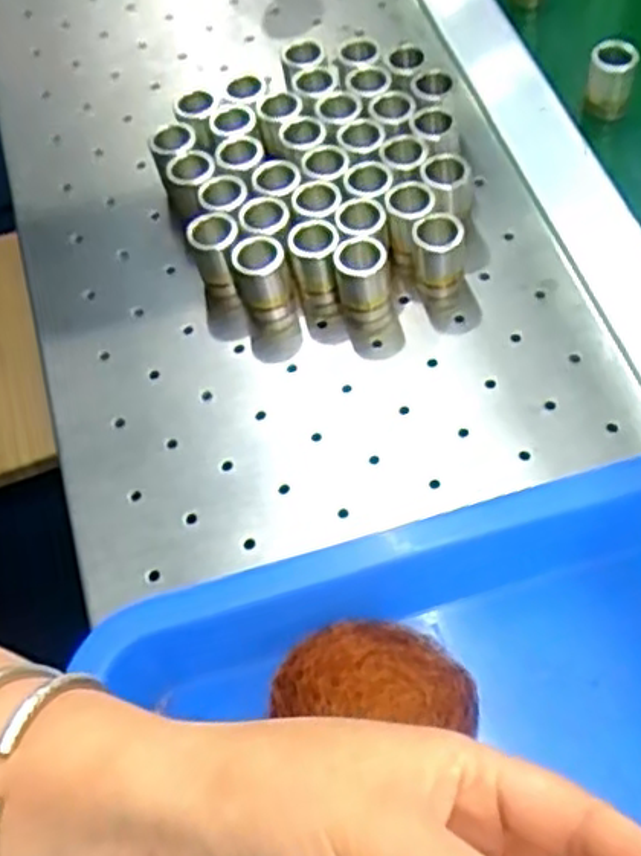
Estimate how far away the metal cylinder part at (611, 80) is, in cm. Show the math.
Edges: (620, 38), (599, 119)
Physical size: about 4.3 cm
Apparent size = sqrt((620 - 599)^2 + (119 - 38)^2) = 84 px
Focal length: about 890 px
Depth = focal length * physical size / apparent size = 890 * 4.3 / 84 = 45.6 cm
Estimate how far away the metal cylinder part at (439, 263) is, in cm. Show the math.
Edges: (438, 212), (438, 303)
Physical size: about 4.1 cm
Apparent size = 303 - 212 = 91 px
Depth = focal length * physical size / apparent size = 890 * 4.1 / 91 = 40.1 cm
